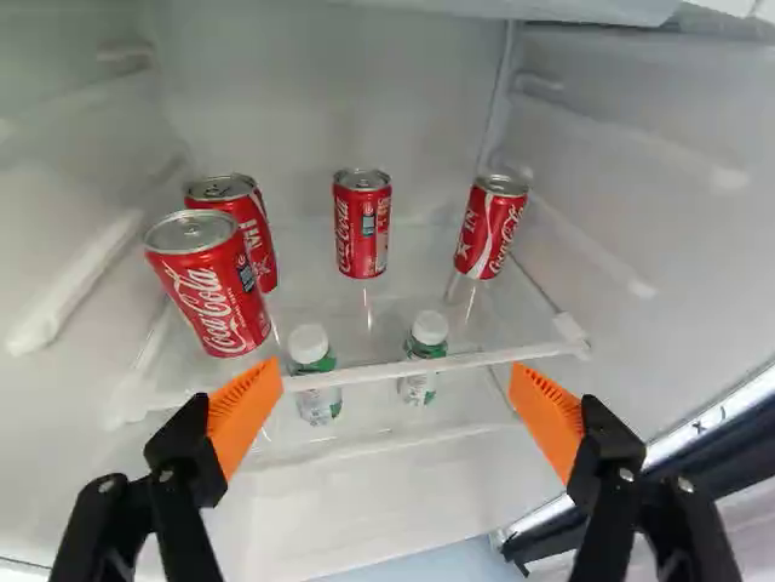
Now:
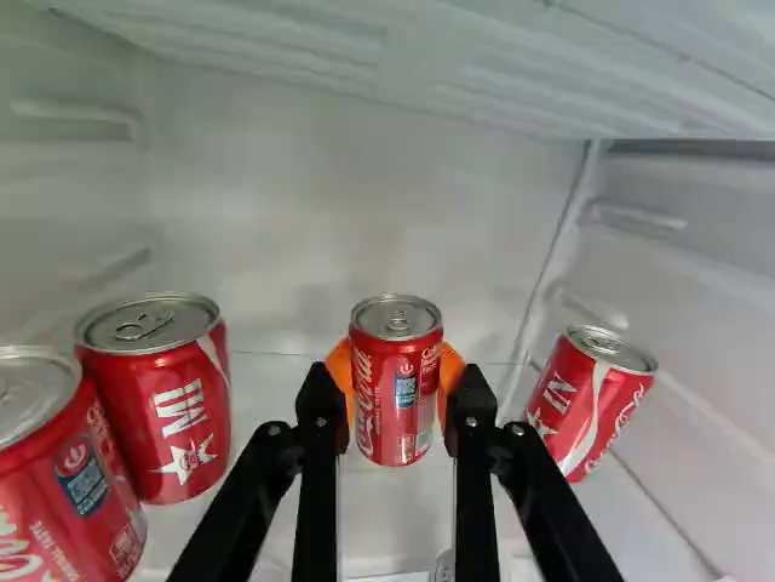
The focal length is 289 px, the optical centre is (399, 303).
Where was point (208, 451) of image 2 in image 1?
[266, 266]
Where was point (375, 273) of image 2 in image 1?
[350, 156]
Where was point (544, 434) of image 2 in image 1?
[465, 250]
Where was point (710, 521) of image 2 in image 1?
[561, 287]
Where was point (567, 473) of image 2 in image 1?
[479, 272]
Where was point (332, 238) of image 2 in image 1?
[312, 129]
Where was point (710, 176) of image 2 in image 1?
[577, 45]
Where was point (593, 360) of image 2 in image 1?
[486, 192]
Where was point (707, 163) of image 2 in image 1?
[576, 33]
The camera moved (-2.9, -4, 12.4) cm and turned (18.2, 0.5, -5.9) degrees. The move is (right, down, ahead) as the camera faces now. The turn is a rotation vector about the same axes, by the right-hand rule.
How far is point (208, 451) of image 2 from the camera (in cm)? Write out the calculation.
In image 1: (266, 266)
Lens distortion: small
Corrected for the turn = (266, 266) rotated by (-18.2, -0.5, 5.9) degrees = (262, 345)
Parallax in y = 345 − 451 = -106 px
Pixels from centre = 345 − 303 = 42 px
Depth = (focal length × move down − pixels from centre × move ahead) / parallax = (289 × (-4) − 42 × 12.4) / (-106) = (-1156 − 520.8) / (-106) = -1676.8 / (-106) = 15.8 cm
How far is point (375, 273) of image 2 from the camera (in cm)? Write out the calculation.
In image 1: (350, 156)
Lens distortion: small
Corrected for the turn = (350, 156) rotated by (-18.2, -0.5, 5.9) degrees = (362, 254)
Parallax in y = 254 − 273 = -19 px
Pixels from centre = 254 − 303 = -49 px
Depth = (focal length × move down − pixels from centre × move ahead) / parallax = (289 × (-4) − (-49) × 12.4) / (-19) = (-1156 − (-607.6)) / (-19) = -548.4 / (-19) = 28.9 cm
